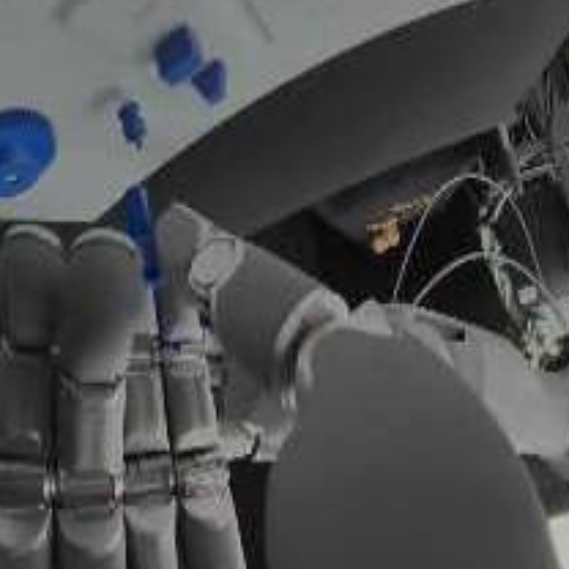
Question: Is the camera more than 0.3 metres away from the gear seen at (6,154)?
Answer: no

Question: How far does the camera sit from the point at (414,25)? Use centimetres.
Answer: 26.6 centimetres

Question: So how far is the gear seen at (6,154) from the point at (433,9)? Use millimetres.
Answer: 285 millimetres

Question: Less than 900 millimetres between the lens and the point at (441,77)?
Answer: yes

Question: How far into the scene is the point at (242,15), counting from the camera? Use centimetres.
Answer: 19.3 centimetres

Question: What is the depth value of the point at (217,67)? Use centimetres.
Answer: 21.3 centimetres

